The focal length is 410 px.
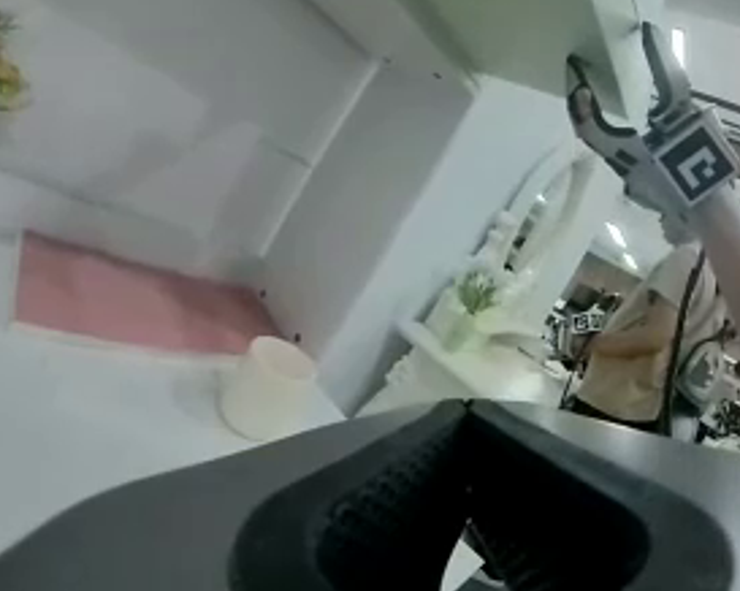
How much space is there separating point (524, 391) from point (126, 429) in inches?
41.22

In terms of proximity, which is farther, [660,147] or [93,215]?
[93,215]

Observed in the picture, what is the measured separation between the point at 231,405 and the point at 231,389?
18 millimetres

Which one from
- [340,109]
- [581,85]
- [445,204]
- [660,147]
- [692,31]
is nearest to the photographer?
[660,147]

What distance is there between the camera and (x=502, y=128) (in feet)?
3.21

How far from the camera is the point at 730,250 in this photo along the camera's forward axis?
0.826 ft

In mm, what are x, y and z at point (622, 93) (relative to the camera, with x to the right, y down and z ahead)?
(250, -198, 323)

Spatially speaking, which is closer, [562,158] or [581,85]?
[581,85]

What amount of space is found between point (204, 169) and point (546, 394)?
115.0 centimetres

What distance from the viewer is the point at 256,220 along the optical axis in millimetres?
736

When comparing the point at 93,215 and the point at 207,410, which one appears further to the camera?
the point at 93,215

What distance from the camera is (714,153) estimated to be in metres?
0.22

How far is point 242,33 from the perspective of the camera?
1.735ft

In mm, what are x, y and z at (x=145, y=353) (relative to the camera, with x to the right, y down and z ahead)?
(-267, 75, 487)

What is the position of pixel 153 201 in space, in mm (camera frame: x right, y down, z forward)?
(-335, -129, 603)

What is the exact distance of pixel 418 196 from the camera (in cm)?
58.6

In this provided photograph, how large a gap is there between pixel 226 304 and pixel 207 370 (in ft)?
0.56

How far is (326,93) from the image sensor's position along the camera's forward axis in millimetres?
669

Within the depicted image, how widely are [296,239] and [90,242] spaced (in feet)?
1.08

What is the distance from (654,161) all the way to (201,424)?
1.660 ft

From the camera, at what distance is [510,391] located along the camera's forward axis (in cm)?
111.7

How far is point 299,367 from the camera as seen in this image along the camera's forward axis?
1.664 feet

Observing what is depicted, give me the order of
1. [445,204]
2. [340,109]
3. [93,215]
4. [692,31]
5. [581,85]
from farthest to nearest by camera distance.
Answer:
[692,31]
[445,204]
[340,109]
[93,215]
[581,85]
